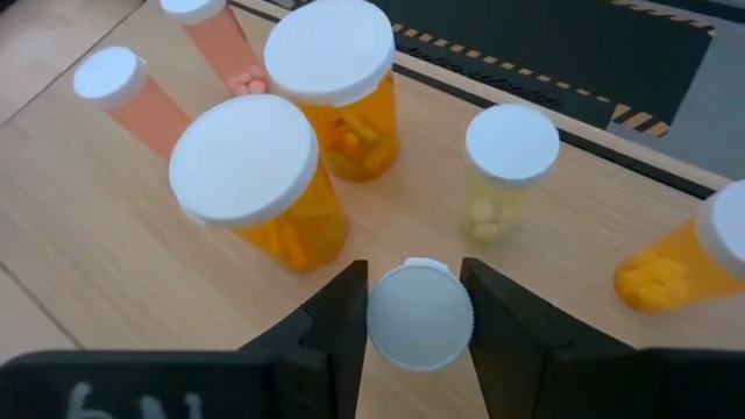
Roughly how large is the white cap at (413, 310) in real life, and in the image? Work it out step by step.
True size ≈ 2.5 cm
Endpoints: (385, 275), (454, 360)
Size in pixels = √((454 − 385)² + (360 − 275)²) = 109 px
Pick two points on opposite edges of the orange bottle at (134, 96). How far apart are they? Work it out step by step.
True size ≈ 2.3 cm
Endpoints: (116, 121), (149, 77)
Size in pixels = √((149 − 116)² + (121 − 77)²) = 55 px
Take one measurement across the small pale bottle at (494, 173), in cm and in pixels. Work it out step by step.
True size ≈ 2.2 cm
Endpoints: (466, 172), (544, 175)
Size in pixels = √((544 − 466)² + (175 − 172)²) = 78 px
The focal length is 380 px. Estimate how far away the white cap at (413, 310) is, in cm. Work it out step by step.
Distance = focal length × true size ÷ size in pixels = 380 × 2.5 ÷ 109 = 8.7 cm
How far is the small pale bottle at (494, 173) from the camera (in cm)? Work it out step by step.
Distance = focal length × true size ÷ size in pixels = 380 × 2.2 ÷ 78 = 10.7 cm
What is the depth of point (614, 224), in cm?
15.5
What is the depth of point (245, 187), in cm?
10.6
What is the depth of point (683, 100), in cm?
113.4
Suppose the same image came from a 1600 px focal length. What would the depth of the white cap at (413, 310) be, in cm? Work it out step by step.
Distance = focal length × true size ÷ size in pixels = 1600 × 2.5 ÷ 109 = 36.7 cm
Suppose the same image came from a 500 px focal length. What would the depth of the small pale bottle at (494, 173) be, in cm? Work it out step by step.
Distance = focal length × true size ÷ size in pixels = 500 × 2.2 ÷ 78 = 14.1 cm
